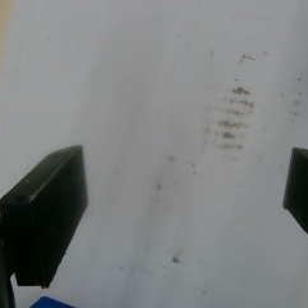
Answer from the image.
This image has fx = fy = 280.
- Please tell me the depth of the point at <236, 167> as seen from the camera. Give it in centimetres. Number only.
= 27.1
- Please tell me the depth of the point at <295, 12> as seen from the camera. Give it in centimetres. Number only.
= 26.5
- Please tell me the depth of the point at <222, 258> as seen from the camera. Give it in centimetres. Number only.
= 27.2
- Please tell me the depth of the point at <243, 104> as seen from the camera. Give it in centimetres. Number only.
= 27.1
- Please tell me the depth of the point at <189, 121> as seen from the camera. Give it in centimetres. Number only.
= 27.9
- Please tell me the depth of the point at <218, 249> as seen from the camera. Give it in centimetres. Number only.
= 27.3
